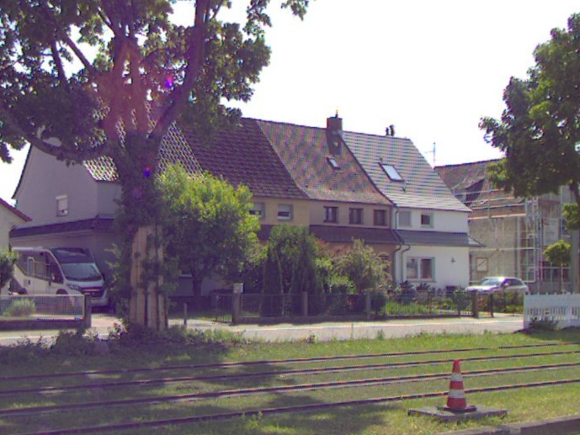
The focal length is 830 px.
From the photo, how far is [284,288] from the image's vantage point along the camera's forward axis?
104 feet

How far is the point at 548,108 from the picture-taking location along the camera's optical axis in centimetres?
2777

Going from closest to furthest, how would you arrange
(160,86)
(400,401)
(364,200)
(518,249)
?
(400,401)
(160,86)
(364,200)
(518,249)

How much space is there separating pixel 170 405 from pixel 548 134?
20689 millimetres

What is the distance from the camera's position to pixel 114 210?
18.0 m

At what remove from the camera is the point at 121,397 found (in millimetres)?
9862

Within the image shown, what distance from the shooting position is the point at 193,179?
36.2 m

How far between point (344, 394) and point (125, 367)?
4.27 metres

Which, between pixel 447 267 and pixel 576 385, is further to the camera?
pixel 447 267

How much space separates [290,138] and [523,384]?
38085 mm

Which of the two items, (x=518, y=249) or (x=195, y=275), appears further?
(x=518, y=249)

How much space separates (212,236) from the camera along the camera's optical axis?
1406 inches

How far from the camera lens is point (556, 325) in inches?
985

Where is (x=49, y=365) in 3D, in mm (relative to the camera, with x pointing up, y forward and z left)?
(-2304, 12942, 3886)

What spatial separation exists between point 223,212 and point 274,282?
6069 millimetres

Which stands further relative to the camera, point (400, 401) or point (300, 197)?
point (300, 197)

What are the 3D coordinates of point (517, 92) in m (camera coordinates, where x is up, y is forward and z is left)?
(3.80, 28.93, -7.08)

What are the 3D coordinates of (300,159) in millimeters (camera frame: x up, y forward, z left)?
(3130, 48206, -432)

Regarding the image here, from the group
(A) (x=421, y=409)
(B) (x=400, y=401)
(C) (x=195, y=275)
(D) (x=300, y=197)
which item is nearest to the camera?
(A) (x=421, y=409)

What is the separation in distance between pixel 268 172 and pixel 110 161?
89.9 feet

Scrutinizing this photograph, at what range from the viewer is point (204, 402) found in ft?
31.5

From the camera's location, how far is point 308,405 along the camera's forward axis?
9.61 m

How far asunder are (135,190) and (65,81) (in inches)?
135
